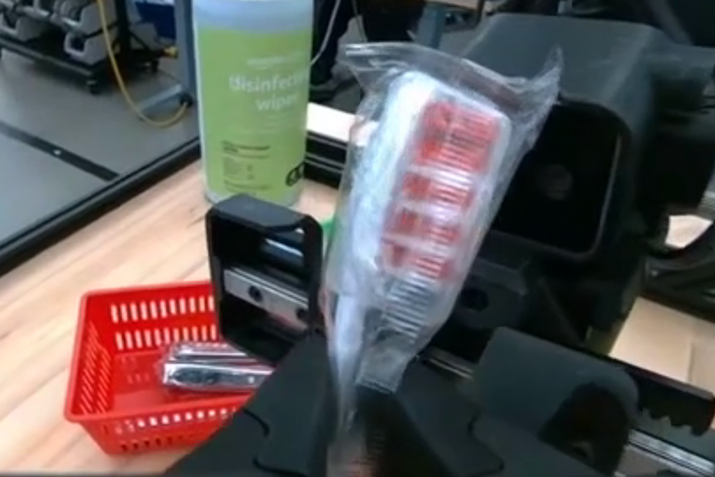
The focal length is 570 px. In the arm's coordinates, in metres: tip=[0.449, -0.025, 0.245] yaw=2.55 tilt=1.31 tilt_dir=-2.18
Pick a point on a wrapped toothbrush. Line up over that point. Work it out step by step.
Wrapped toothbrush: at (405, 211)
Where the gripper would land: (346, 368)
Error right in the picture ≈ 0.005 m
Error up in the picture ≈ 0.002 m
Picture right, in the arm's axes = (cos(yaw), sin(yaw)) = (cos(2.55), sin(2.55)) = (-0.830, 0.558)
Picture up, in the arm's axes = (-sin(yaw), cos(yaw)) = (-0.558, -0.830)
Move = error right * picture right + error up * picture up = 0.005 * (-0.830, 0.558) + 0.002 * (-0.558, -0.830) = (-0.005, 0.001) m
New position = tip + move = (0.449, -0.025) + (-0.005, 0.001) = (0.444, -0.024) m
Distance to move = sqrt((-0.005)^2 + 0.001^2) = 0.005 m
Lined up to begin with (within 0.02 m)? 0.005 < 0.02, so yes
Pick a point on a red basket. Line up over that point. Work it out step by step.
Red basket: at (149, 361)
Where the gripper would land: (346, 368)
Error right in the picture ≈ -0.098 m
Error up in the picture ≈ 0.228 m
Picture right, in the arm's axes = (cos(yaw), sin(yaw)) = (cos(2.55), sin(2.55)) = (-0.830, 0.558)
Picture up, in the arm's axes = (-sin(yaw), cos(yaw)) = (-0.558, -0.830)
Move = error right * picture right + error up * picture up = -0.098 * (-0.830, 0.558) + 0.228 * (-0.558, -0.830) = (-0.046, -0.244) m
New position = tip + move = (0.449, -0.025) + (-0.046, -0.244) = (0.403, -0.269) m
Distance to move = sqrt((-0.046)^2 + (-0.244)^2) = 0.248 m
Lined up to begin with (within 0.02 m)? 0.248 >= 0.02, so no
